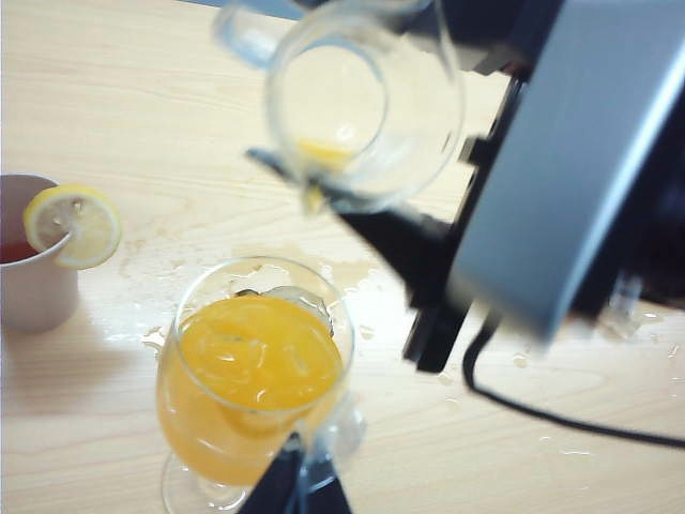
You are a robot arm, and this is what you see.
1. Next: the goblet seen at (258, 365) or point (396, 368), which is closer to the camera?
The goblet seen at (258, 365) is in front.
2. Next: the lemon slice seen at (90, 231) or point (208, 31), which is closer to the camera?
The lemon slice seen at (90, 231) is in front.
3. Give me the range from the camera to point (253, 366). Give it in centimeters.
Its depth is about 19.9 centimeters.
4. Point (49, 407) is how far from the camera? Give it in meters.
Approximately 0.320 meters.
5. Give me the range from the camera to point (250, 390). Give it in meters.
It's about 0.194 meters away.
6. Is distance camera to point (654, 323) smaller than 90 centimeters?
yes
